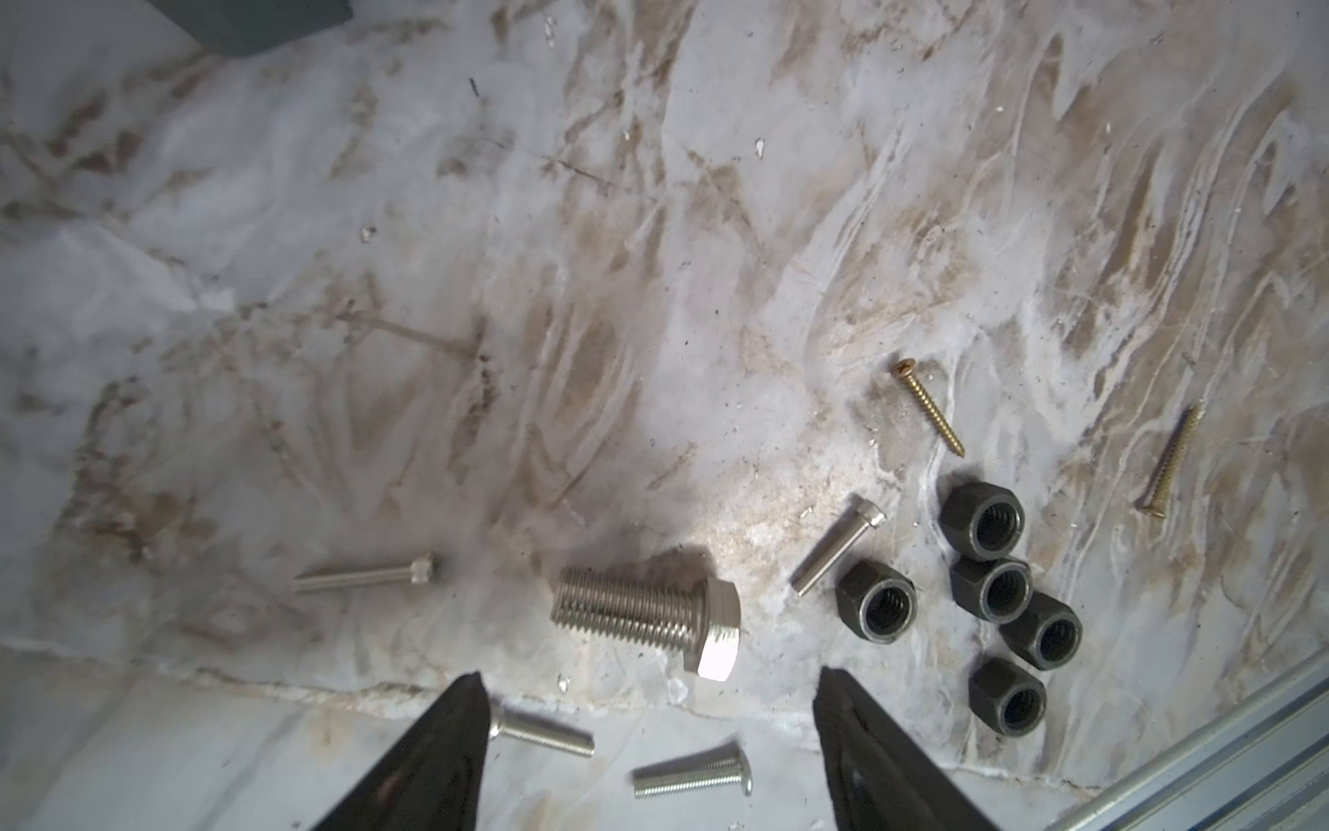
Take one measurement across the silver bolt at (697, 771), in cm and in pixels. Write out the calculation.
True size ≈ 3.9 cm
Endpoints: (634, 773), (751, 770)
Size in the image = √((751 - 634)² + (773 - 770)²) = 117 px
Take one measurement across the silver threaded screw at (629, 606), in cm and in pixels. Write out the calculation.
True size ≈ 4.9 cm
Endpoints: (558, 587), (739, 636)
Size in the image = √((739 - 558)² + (636 - 587)²) = 188 px
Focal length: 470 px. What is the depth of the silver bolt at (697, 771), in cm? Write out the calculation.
Distance from the camera = focal length × true size / size in the image = 470 × 3.9 / 117 = 15.7 cm
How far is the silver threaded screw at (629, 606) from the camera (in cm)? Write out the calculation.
Distance from the camera = focal length × true size / size in the image = 470 × 4.9 / 188 = 12.2 cm
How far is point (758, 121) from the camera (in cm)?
12.7
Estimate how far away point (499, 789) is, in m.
0.144
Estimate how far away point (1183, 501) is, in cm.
17.6
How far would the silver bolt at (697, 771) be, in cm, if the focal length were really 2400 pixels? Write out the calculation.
Distance from the camera = focal length × true size / size in the image = 2400 × 3.9 / 117 = 80.0 cm
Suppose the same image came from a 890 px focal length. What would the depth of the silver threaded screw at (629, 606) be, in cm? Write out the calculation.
Distance from the camera = focal length × true size / size in the image = 890 × 4.9 / 188 = 23.2 cm
